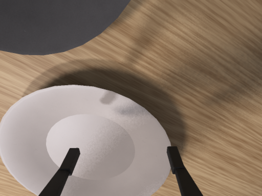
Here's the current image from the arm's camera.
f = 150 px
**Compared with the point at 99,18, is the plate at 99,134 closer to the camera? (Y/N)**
N.

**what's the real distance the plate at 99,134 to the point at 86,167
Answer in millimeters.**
60

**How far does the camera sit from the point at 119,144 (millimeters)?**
186

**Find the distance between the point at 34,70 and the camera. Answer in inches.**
5.9

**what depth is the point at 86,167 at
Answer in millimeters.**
205

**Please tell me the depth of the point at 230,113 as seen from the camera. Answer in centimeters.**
17.0

